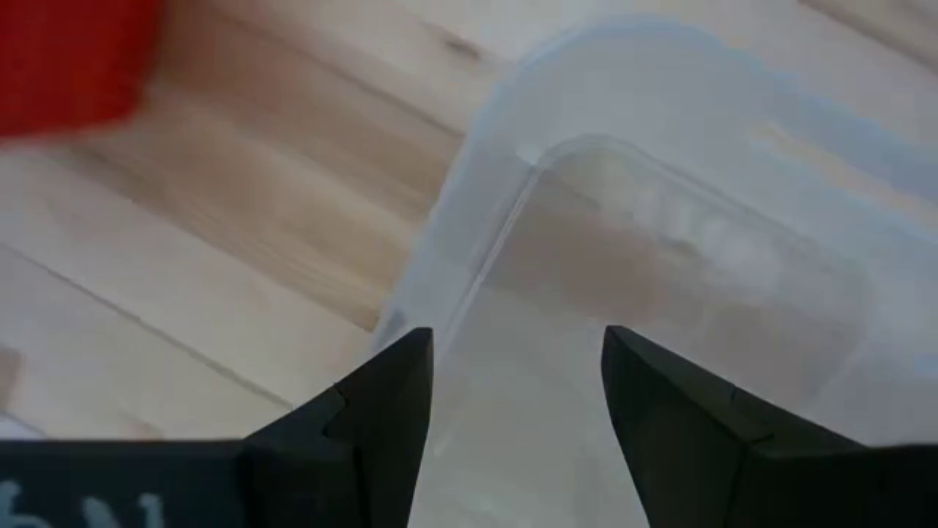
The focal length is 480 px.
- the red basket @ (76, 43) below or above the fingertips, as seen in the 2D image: Above.
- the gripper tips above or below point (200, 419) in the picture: Above.
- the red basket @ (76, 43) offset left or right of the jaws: Left 13 cm.
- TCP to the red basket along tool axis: 6 cm.
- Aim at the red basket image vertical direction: Up.
